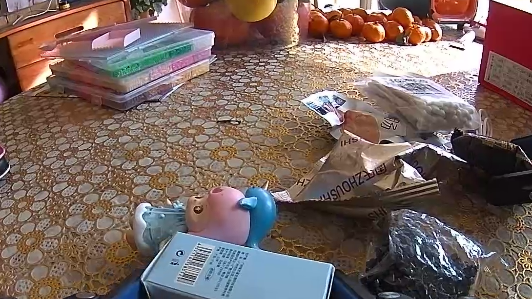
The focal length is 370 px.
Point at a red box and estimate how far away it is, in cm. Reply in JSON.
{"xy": [527, 73], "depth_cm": 28.8}
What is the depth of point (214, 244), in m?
0.142
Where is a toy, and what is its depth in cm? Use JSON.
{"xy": [226, 214], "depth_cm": 16.6}
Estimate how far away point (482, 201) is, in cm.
19.9
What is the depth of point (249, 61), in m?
0.423
